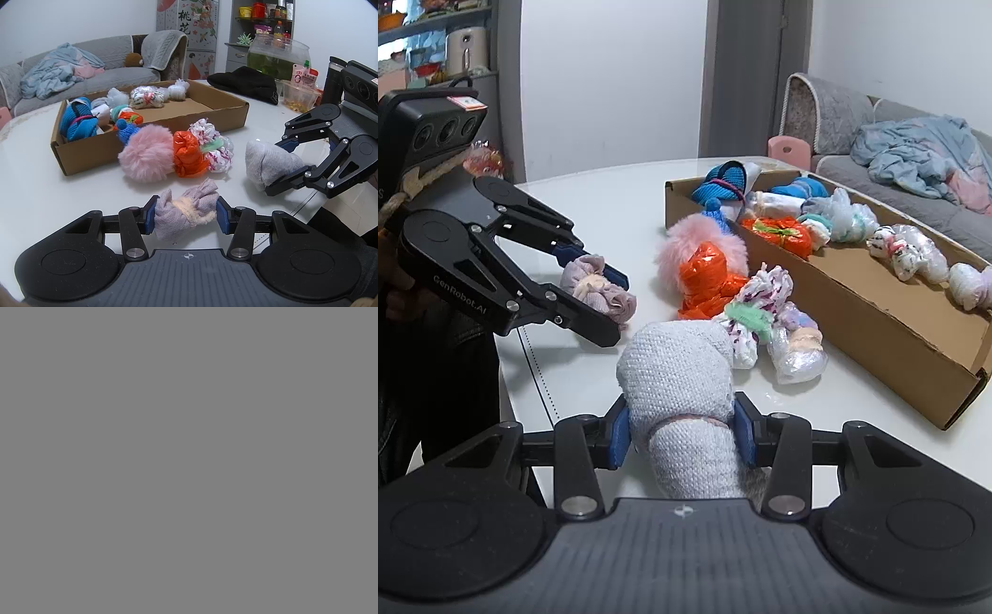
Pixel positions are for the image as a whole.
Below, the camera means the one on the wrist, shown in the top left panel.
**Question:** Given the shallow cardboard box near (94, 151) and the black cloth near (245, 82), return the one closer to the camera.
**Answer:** The shallow cardboard box.

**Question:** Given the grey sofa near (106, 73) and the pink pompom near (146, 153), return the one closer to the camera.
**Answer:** The pink pompom.

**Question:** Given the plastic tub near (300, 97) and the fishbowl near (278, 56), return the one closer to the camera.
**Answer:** The plastic tub.

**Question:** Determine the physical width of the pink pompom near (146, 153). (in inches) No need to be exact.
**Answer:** 2 inches.

